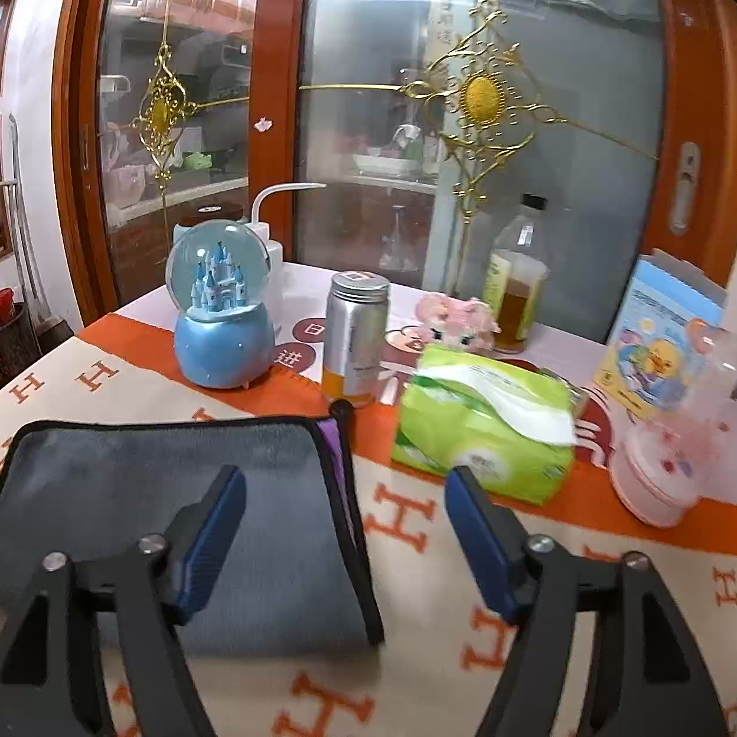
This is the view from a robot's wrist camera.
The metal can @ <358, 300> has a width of 0.051 m.
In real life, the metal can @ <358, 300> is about 0.112 m long.
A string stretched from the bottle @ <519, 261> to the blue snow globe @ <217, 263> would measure 0.323 m.
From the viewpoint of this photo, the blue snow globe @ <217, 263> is 0.295 m away.
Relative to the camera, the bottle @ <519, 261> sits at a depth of 0.367 m.
